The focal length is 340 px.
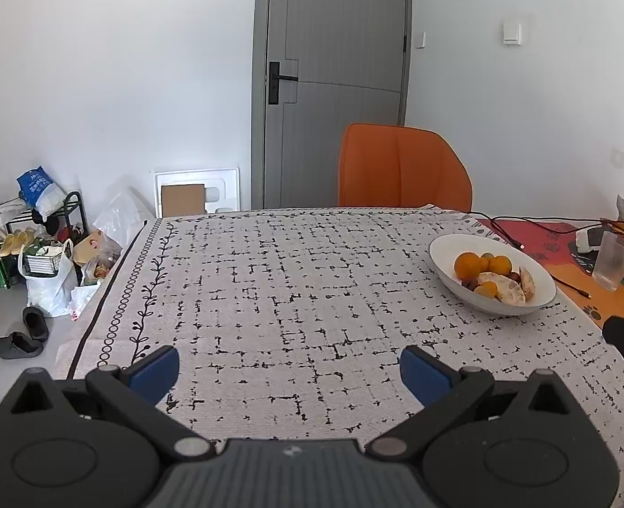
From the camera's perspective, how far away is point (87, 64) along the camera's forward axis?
127.7cm

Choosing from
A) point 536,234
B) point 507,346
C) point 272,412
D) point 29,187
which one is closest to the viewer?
point 272,412

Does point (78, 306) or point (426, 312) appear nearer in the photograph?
point (426, 312)

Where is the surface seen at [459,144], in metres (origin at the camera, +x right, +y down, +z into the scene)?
(0.691, -0.512, 1.412)

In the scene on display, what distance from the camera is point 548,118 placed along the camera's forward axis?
0.880 metres

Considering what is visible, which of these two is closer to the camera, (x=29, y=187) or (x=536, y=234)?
(x=536, y=234)

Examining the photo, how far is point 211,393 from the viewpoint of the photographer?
26.1 cm

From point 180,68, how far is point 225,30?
30.6 cm

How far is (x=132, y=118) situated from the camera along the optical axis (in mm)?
1496

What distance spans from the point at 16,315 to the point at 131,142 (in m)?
1.167

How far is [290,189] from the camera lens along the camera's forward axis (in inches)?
73.88

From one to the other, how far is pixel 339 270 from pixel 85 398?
401mm

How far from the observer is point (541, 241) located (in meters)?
0.662

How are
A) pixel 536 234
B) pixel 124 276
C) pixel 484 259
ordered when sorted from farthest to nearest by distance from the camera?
pixel 536 234 > pixel 484 259 > pixel 124 276

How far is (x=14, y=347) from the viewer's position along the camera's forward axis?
39.63 inches

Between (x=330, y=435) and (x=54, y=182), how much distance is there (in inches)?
78.75

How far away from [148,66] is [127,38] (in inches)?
8.45

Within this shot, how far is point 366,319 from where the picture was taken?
0.374 meters

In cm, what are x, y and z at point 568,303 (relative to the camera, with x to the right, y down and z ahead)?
(40.4, 7.1, 41.1)

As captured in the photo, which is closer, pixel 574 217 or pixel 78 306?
pixel 574 217

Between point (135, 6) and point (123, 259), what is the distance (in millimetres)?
1617

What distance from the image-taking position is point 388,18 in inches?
61.04

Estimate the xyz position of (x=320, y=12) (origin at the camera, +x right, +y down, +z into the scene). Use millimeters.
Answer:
(65, -1292, 1466)
